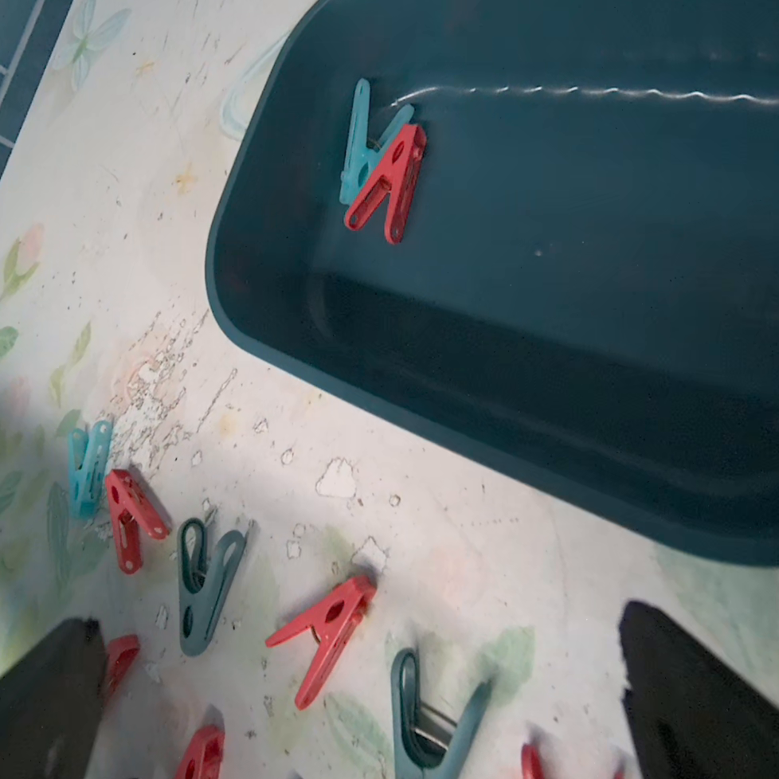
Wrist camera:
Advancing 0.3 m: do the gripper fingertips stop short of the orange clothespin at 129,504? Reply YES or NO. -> NO
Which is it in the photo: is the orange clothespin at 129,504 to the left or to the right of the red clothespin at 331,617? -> Left
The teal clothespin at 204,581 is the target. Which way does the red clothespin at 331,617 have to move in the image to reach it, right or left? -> Left
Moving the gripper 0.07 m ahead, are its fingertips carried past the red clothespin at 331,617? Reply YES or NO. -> NO
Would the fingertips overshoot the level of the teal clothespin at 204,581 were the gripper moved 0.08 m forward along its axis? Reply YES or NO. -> NO
